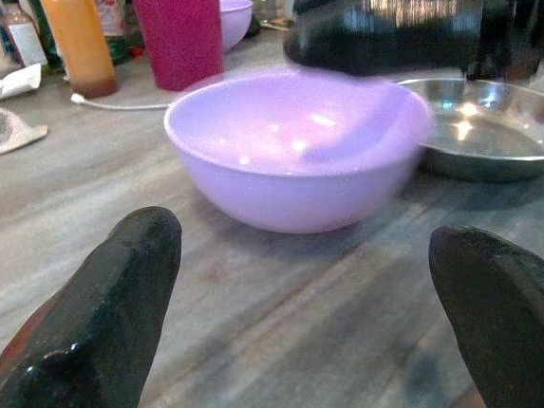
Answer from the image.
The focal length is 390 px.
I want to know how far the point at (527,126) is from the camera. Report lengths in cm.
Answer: 29.3 centimeters
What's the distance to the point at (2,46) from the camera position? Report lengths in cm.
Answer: 48.2 centimeters
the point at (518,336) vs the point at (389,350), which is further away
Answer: The point at (389,350)
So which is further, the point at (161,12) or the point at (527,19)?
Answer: The point at (161,12)
